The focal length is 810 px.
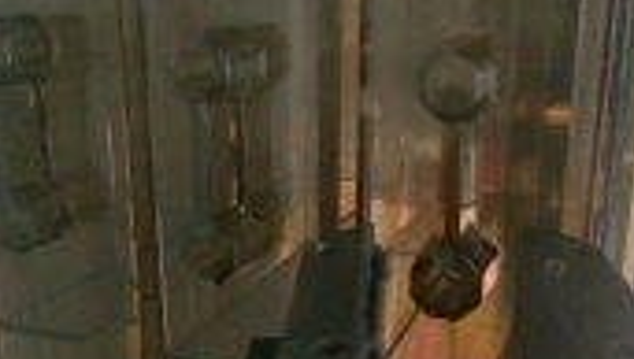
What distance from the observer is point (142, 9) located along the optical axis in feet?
0.342

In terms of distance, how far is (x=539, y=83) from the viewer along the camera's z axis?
91mm

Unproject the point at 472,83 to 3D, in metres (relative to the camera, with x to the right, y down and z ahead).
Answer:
(0.018, -0.011, 0.092)

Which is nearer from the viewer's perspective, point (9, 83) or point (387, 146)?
point (387, 146)

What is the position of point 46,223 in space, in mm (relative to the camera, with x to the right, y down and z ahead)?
(-43, 7, 131)

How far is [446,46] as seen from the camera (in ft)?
0.302

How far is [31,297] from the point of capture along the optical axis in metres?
0.137

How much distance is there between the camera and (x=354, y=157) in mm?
97

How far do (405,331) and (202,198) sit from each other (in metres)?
0.030

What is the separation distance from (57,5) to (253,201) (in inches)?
1.83

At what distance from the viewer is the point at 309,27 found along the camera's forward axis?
3.74 inches

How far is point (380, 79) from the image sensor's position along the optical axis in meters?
0.095

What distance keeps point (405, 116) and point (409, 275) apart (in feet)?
0.064

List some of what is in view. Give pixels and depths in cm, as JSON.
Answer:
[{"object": "small metal dumbbell-shaped handle", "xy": [454, 183], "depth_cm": 9.5}]

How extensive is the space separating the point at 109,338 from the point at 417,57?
0.068 m

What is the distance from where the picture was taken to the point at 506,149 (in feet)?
0.306

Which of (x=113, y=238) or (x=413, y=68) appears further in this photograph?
(x=113, y=238)
